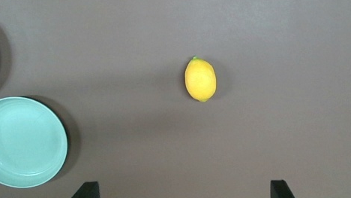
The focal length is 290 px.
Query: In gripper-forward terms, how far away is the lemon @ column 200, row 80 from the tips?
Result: 0.395 meters.
